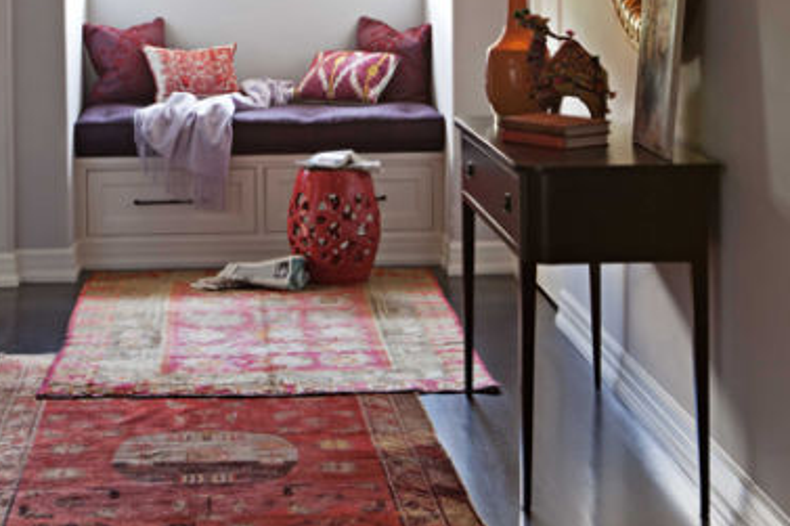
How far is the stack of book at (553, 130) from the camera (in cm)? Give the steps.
Opposite edges: (498, 128), (609, 133)
True span ≈ 28.4 cm
Apparent span = √((609 − 498)² + (133 − 128)²) = 111 px
Focal length ≈ 1460 px
Depth = focal length × true span / apparent span = 1460 × 28.4 / 111 = 373.5 cm
